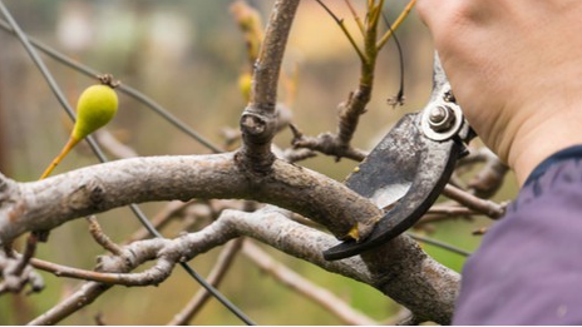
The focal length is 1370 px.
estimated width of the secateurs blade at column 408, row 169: 2.7 cm
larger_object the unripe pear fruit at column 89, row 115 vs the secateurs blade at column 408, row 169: The secateurs blade
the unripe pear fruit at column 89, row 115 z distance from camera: 46.8 cm
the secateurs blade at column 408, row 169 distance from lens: 48.8 cm
